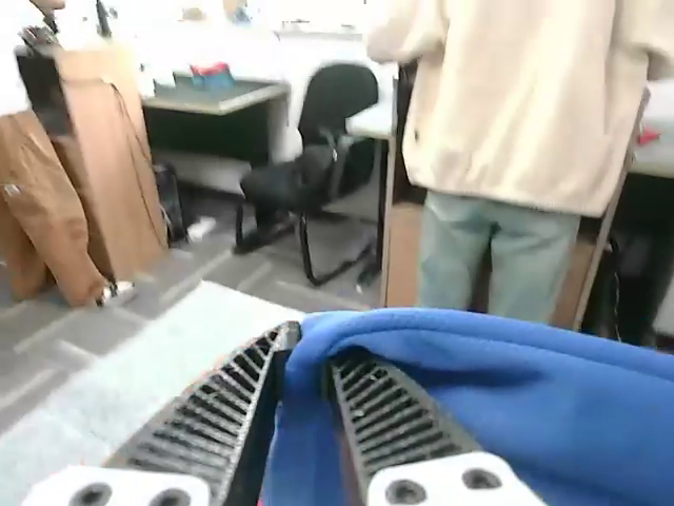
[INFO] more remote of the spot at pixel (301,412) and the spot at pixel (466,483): The spot at pixel (301,412).
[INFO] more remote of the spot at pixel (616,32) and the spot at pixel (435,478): The spot at pixel (616,32).
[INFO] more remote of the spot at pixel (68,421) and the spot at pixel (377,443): The spot at pixel (68,421).
